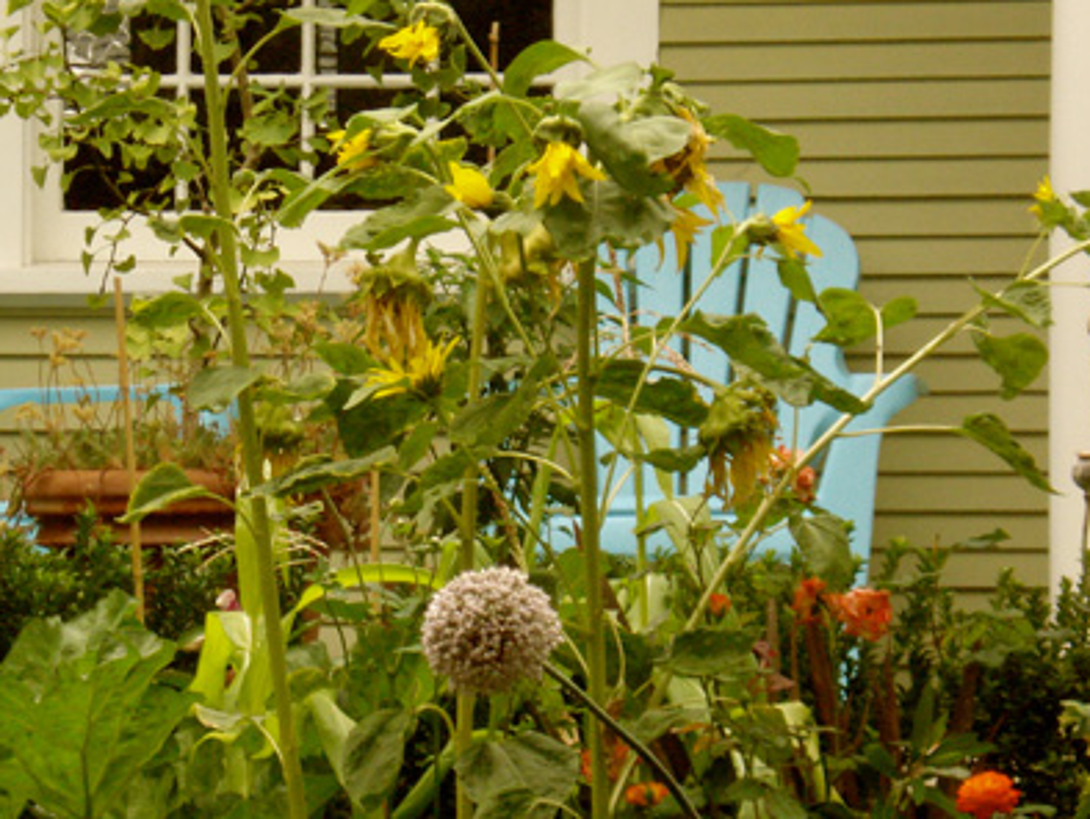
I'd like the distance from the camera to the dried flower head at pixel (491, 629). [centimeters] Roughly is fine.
283
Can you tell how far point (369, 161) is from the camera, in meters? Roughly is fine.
3.10
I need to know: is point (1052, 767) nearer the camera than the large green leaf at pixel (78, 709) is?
No.
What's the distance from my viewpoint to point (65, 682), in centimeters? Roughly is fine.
324
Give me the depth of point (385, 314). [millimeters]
3159
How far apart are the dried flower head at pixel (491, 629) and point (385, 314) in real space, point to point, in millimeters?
459
